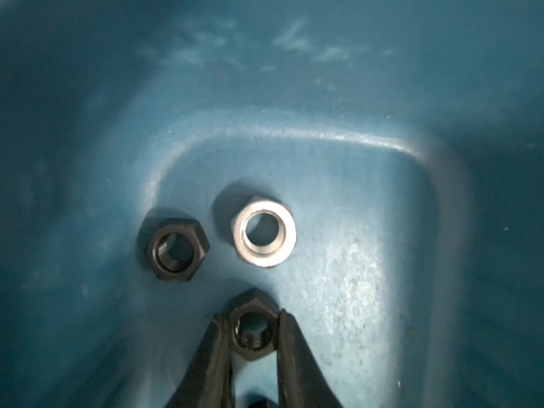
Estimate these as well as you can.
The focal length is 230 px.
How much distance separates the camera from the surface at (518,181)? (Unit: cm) approximately 8.4 centimeters
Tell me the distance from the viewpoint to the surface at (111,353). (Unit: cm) approximately 8.0 centimeters
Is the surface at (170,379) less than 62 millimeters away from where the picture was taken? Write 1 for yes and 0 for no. 0
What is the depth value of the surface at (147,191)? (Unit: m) approximately 0.085 meters
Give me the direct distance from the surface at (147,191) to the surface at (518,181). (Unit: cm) approximately 13.2 centimeters
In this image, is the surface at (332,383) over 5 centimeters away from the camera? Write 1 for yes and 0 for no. 1
